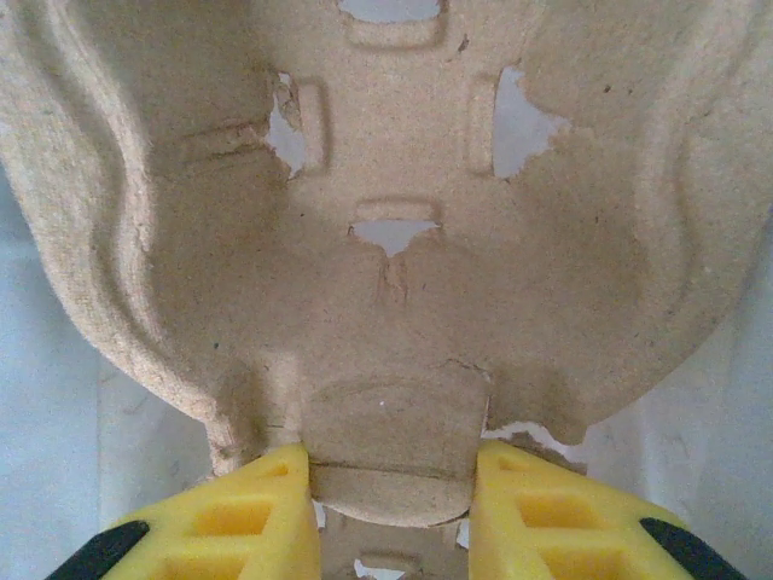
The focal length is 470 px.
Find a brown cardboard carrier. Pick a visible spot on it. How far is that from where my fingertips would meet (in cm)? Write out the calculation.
Where the fingertips would meet: at (393, 469), depth ≈ 9.3 cm
Brown cardboard carrier: at (568, 278), depth ≈ 9.2 cm
Forward = object depth - fingertip depth = 9.2 - 9.3 = -0.1 cm
Right of the fingertips ≈ 3.4 cm
Down from the fingertips ≈ -3.8 cm
Distance = √(forward² + right² + down²) = √((-0.1)² + 3.4² + (-3.8)²) = 5.1 cm
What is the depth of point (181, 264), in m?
0.081
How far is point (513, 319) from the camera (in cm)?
9.3
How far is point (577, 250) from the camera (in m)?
0.090
